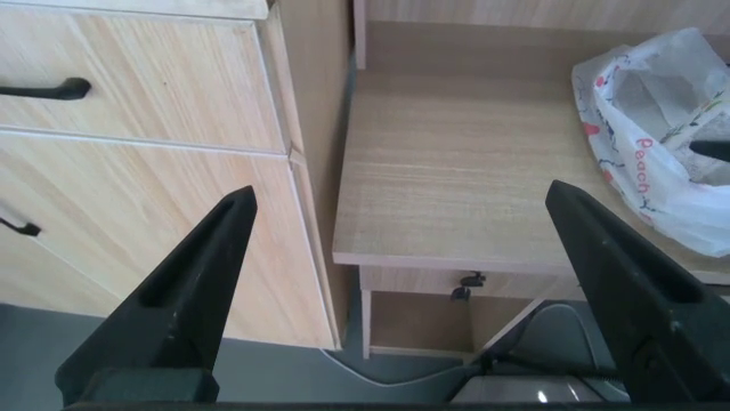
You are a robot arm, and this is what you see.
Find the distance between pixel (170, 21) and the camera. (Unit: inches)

About 9.9 in from the camera.

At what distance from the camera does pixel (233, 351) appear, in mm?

That's 1066 mm.

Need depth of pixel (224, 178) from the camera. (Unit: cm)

That's 39.6 cm.

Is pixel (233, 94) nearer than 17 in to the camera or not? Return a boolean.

true

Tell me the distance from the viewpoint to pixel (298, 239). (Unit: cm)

That's 49.3 cm.

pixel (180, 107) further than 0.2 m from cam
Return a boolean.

true

